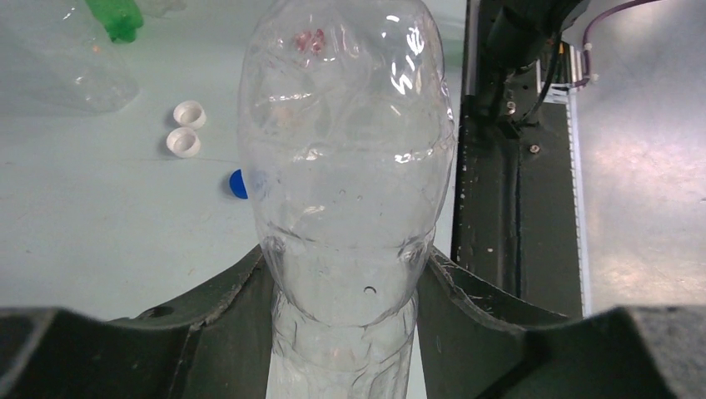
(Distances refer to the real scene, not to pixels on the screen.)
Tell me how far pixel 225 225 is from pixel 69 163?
0.18 m

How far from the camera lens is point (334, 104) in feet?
0.26

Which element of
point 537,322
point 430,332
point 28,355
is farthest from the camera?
point 430,332

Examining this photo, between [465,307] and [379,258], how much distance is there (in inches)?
0.91

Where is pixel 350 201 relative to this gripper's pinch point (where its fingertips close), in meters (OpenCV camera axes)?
(0.001, -0.017, -0.067)

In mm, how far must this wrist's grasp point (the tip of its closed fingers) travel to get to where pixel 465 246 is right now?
234

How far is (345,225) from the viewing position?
3.33 inches

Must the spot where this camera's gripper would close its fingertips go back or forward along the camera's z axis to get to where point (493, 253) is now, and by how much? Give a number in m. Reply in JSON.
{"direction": "forward", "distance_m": 0.201}

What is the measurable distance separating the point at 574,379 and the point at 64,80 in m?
0.46

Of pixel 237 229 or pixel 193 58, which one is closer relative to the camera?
pixel 237 229

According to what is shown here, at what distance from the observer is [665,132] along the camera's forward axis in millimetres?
412

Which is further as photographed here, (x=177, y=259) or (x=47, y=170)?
(x=47, y=170)

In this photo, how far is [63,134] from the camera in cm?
38.7

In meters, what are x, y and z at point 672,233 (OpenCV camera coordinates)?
(0.326, 0.034, 0.365)

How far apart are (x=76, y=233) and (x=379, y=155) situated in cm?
38.8

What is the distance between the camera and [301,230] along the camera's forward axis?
0.283ft

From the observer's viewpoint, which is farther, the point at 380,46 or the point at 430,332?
the point at 430,332

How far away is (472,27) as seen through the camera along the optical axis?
462mm

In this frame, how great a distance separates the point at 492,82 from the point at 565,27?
0.09 meters

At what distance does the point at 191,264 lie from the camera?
0.34 metres

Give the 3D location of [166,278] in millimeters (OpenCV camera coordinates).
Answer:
(-177, 73, 333)

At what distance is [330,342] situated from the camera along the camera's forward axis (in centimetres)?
10.0

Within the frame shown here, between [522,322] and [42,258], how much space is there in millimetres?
427

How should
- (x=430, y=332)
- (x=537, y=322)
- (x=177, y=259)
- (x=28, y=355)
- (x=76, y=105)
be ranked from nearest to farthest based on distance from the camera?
(x=28, y=355)
(x=537, y=322)
(x=430, y=332)
(x=177, y=259)
(x=76, y=105)

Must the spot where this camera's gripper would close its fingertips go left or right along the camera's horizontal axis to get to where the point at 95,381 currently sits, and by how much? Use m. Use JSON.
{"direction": "left", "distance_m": 0.028}

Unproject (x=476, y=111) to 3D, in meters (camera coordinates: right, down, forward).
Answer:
(0.140, -0.102, 0.412)

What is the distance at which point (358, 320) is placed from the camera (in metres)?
0.10
